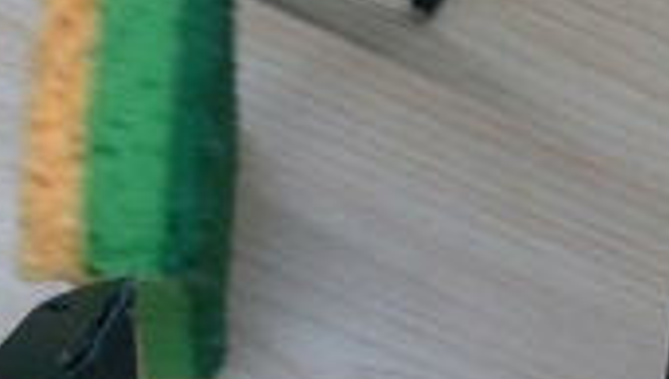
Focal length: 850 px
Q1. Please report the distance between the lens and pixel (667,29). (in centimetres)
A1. about 25.1 centimetres

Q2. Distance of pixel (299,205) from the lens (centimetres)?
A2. about 22.2 centimetres

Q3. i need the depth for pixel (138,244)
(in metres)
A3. about 0.120 metres

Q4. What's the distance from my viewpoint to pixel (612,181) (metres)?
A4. about 0.230 metres

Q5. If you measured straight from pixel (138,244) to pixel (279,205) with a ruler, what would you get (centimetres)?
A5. about 10.3 centimetres

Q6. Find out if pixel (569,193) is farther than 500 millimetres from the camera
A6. no

